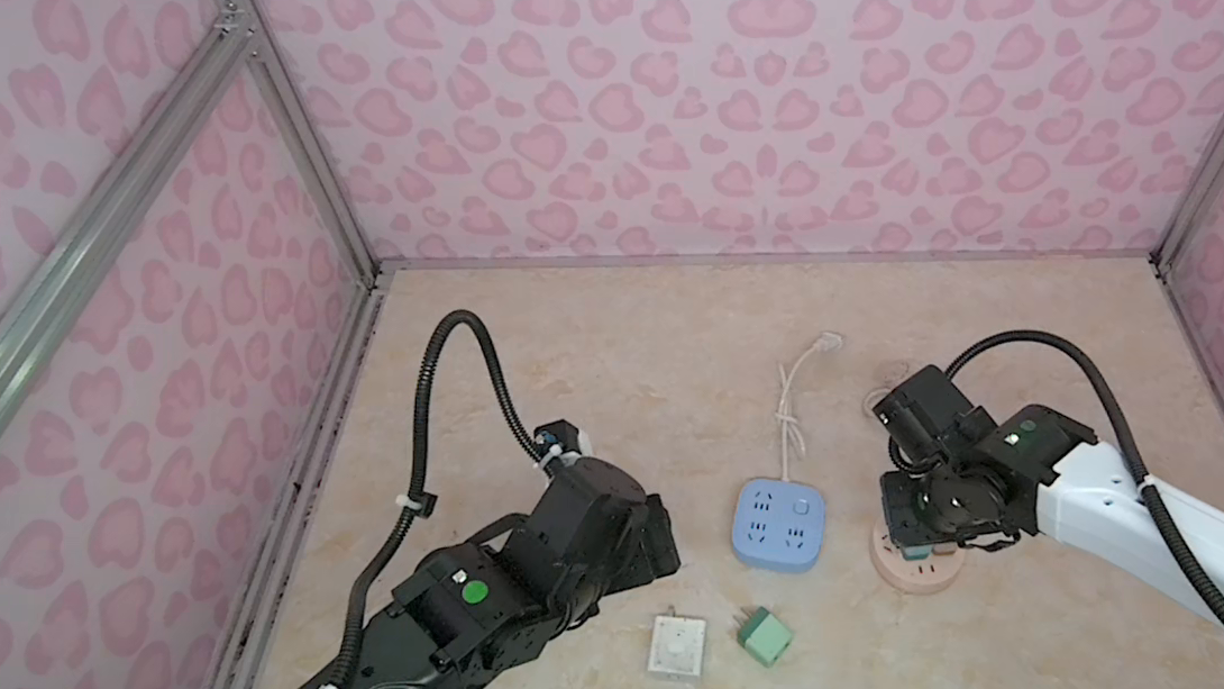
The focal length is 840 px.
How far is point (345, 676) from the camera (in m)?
0.479
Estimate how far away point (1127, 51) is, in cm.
102.1
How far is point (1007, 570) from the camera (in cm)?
92.7
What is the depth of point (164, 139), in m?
0.796
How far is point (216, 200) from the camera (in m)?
0.937
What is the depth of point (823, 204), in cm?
119.6
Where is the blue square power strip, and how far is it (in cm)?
(782, 524), 93.5 cm
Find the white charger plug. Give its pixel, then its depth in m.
(675, 641), 0.853 m
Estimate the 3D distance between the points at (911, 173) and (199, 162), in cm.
86.3
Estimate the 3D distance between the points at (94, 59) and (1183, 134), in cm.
122.3
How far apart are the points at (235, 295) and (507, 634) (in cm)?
66.6
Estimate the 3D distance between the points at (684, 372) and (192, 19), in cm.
67.5
